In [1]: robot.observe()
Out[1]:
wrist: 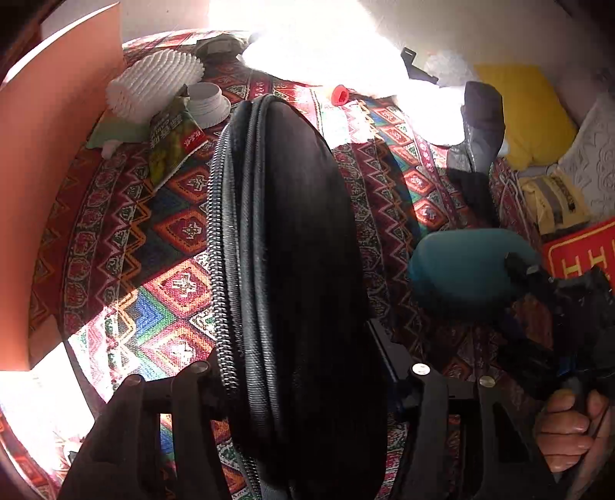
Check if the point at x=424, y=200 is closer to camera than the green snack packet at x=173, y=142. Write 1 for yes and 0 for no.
0
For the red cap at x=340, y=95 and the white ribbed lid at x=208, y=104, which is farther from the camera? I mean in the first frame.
The red cap.
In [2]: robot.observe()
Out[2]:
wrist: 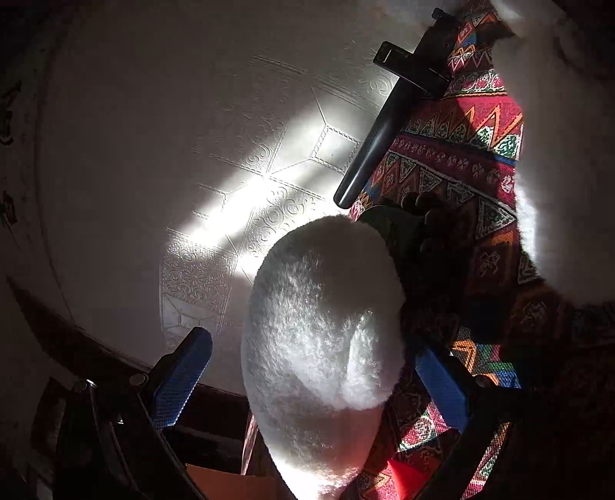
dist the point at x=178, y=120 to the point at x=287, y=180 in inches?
9.3 inches.
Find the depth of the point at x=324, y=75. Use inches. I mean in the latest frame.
10.8 inches.
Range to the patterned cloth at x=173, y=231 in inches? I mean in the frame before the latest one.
5.8 inches.
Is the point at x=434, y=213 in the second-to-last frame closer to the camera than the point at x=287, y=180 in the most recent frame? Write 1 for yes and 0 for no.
1
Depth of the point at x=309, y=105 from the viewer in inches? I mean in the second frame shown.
12.1 inches.
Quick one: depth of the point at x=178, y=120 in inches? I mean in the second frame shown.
12.8 inches.
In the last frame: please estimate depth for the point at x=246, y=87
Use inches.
11.7 inches.
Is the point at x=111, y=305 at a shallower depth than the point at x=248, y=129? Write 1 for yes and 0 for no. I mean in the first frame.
0
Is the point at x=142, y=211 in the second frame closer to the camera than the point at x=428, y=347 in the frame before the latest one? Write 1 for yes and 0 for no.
0
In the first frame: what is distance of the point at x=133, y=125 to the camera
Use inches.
6.0 inches.
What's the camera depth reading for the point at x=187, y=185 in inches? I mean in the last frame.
15.9 inches.
